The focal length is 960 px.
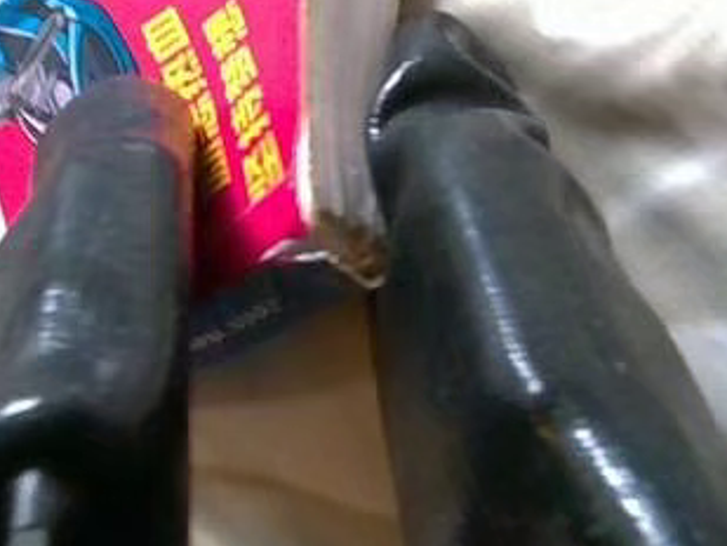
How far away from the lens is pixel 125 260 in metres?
0.063

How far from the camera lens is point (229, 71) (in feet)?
0.310

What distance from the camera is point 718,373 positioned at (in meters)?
0.085

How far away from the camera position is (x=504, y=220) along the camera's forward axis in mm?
71

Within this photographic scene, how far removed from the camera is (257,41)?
0.094 meters

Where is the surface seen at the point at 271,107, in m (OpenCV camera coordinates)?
(-0.009, -0.016, 0.090)

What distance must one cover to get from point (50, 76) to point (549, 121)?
0.207ft

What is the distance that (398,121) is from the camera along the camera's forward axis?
83 millimetres

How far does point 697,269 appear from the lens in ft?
0.281

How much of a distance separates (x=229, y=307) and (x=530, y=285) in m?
0.036

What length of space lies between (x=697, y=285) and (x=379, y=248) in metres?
0.029

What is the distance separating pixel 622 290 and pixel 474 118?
0.068 ft

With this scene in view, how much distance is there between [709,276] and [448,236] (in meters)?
0.028

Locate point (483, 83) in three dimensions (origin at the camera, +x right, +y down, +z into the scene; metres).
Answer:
(0.011, -0.018, 0.088)

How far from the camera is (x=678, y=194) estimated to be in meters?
0.086

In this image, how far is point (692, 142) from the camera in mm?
85

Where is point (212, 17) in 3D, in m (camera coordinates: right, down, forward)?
(-0.016, -0.027, 0.099)
